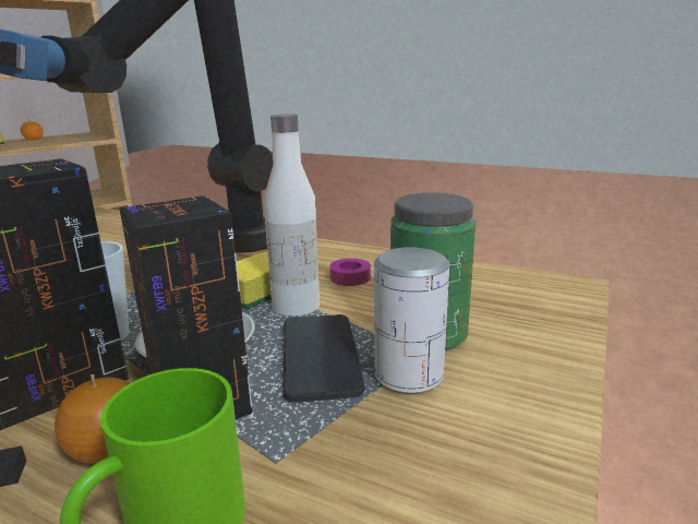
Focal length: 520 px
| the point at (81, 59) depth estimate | 26.1 inches |
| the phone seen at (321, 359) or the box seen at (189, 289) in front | the box |
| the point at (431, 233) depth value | 19.2 inches |
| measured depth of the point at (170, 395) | 14.0 inches |
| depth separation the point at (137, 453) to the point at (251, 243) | 21.6 inches |
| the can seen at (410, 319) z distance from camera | 17.3 inches |
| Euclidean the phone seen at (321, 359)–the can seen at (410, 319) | 4.7 inches |
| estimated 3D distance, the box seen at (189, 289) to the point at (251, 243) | 17.8 inches |
